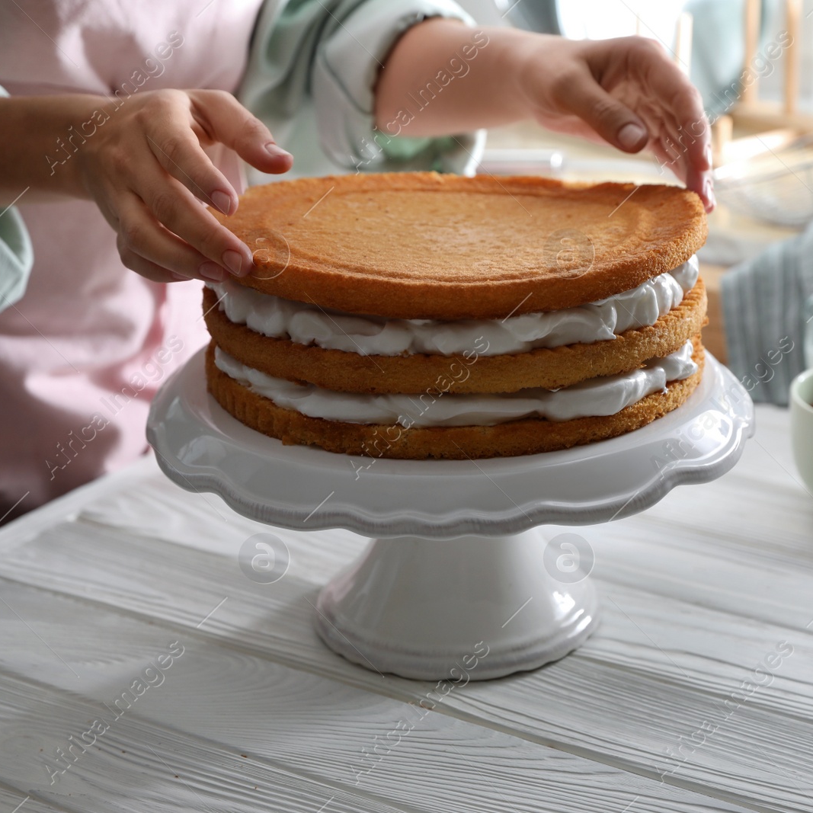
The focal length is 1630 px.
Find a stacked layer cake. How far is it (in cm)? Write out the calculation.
Position in the image: (457, 312)
Endpoints: (209, 323), (702, 301)
Span in the image = √((702 − 209)² + (323 − 301)²) = 493 px
True span ≈ 23.7 cm
Distance = focal length × true span ÷ span in the image = 1630 × 23.7 ÷ 493 = 78.4 cm
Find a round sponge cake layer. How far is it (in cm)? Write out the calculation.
Position in the image: (444, 435)
Endpoints: (235, 417), (689, 395)
Span in the image = √((689 − 235)² + (417 − 395)²) = 455 px
True span ≈ 21.7 cm
Distance = focal length × true span ÷ span in the image = 1630 × 21.7 ÷ 455 = 77.7 cm
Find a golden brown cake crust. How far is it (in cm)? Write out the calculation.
Position in the image: (457, 368)
Endpoints: (216, 343), (699, 331)
Span in the image = √((699 − 216)² + (343 − 331)²) = 483 px
True span ≈ 22.9 cm
Distance = focal length × true span ÷ span in the image = 1630 × 22.9 ÷ 483 = 77.3 cm
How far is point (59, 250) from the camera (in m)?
1.04
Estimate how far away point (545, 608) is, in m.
0.86
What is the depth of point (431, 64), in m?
0.99
